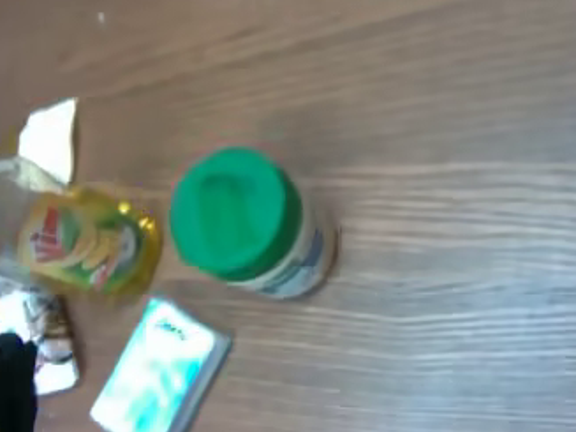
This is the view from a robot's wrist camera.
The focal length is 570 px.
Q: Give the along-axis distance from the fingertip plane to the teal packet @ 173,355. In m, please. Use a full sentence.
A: The remaining forward travel before the fingers are even with the teal packet @ 173,355 is 0.180 meters.
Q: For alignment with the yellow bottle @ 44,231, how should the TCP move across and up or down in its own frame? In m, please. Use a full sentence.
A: The sideways and vertical offset from the gripper's axis to the yellow bottle @ 44,231 is 0.155 meters left and 0.090 meters down.
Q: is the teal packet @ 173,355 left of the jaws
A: yes
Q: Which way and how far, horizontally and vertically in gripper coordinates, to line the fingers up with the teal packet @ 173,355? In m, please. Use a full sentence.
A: To line the gripper up with the teal packet @ 173,355 in its own frame, it should move 0.095 meters left and 0.169 meters down.
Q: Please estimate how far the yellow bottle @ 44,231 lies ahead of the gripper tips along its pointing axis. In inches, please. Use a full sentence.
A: Along the gripper's pointing direction, the yellow bottle @ 44,231 lies ahead of the fingertips by 7.3 inches.
